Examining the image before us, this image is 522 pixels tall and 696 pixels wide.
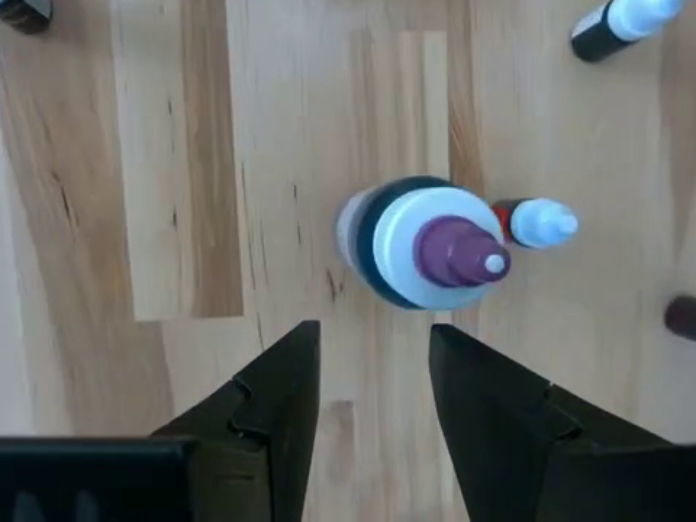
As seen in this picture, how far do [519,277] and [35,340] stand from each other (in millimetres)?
200

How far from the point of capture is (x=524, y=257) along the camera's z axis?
0.662 ft

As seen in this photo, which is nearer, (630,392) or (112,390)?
(112,390)

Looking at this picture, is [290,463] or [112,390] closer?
[290,463]

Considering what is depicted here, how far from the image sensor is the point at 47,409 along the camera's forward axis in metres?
0.185

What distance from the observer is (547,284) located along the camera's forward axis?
0.204 meters

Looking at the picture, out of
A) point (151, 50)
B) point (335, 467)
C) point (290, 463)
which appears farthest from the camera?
point (335, 467)

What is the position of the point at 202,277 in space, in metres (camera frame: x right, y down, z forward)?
(-0.059, 0.007, 0.188)

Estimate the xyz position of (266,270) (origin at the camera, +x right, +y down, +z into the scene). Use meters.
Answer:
(-0.033, 0.004, 0.190)

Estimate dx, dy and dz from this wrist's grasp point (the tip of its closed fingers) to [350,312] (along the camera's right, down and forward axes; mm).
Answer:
(-8, 1, 86)

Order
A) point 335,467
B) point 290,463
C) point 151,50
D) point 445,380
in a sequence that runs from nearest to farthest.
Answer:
point 290,463
point 445,380
point 151,50
point 335,467

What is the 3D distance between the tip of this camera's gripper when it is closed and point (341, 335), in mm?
88

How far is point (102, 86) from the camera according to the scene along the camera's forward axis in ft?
0.583

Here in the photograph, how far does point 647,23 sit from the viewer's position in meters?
0.163

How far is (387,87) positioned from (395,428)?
0.143 metres

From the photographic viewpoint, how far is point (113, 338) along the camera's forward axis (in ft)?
0.610

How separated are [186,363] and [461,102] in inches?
6.11

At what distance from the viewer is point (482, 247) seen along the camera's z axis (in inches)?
3.46

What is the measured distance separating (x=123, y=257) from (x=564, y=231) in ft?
0.534

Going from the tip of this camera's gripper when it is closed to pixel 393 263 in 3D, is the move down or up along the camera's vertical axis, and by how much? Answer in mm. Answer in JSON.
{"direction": "up", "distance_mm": 20}

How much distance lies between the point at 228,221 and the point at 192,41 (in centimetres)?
7.0

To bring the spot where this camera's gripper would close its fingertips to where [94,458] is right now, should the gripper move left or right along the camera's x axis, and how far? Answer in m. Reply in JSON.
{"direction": "left", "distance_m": 0.027}

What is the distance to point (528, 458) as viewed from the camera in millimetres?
65

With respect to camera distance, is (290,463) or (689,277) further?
(689,277)

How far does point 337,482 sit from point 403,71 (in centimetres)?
17.4

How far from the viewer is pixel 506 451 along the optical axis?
2.81 inches

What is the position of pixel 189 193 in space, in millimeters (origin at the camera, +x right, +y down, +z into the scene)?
(-63, -27, 185)
